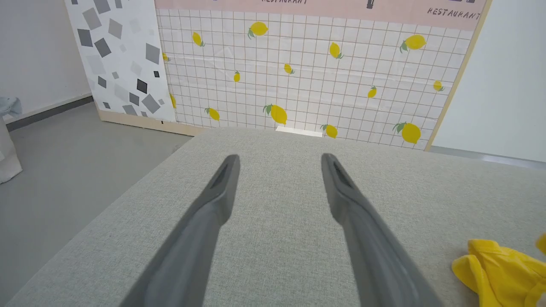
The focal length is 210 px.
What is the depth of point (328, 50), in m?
0.795
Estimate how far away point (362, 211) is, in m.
0.071
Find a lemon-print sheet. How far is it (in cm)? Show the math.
Pixel: (344, 78)
Edge pixels: (166, 61), (450, 90)
Size in the image = √((450 − 166)² + (90 − 61)²) = 285 px
Actual size ≈ 119.5 cm
Depth = focal length × actual size / size in the image = 210 × 119.5 / 285 = 88.1 cm
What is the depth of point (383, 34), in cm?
73.3
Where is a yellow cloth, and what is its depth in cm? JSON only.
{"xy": [497, 271], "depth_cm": 17.1}
